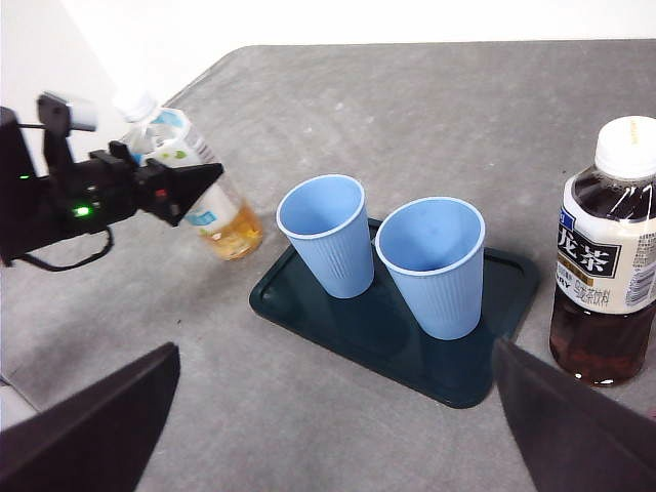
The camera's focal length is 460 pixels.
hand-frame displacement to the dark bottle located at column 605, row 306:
right: 161mm, down: 64mm, forward: 142mm
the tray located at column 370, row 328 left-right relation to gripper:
right
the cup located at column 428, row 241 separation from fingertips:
295mm
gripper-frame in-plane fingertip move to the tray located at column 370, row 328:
right: 32mm, down: 161mm
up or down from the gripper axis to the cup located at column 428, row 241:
down
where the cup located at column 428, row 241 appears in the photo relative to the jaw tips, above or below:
above
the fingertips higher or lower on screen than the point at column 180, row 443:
higher
